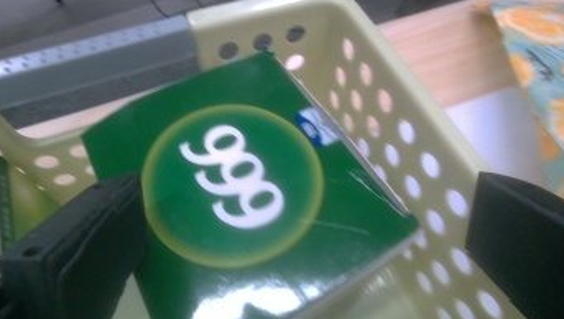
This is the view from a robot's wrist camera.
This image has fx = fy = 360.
- What's the z-distance of the surface at (81,285) from the camera?
- 5.9 centimetres.
- I want to know how far the surface at (255,165) is from the camera.
- 11.0 centimetres.
- what's the real distance the surface at (346,313) to the green box at (252,189)
- 8.9 centimetres.
- Camera distance of the surface at (477,263)?
- 9.1 centimetres.
- Which is closer to where the photo was taken from, the surface at (346,313) or the green box at (252,189)?
- The green box at (252,189).
- The surface at (161,275) is how far from the surface at (290,134)?
- 5.7 centimetres.
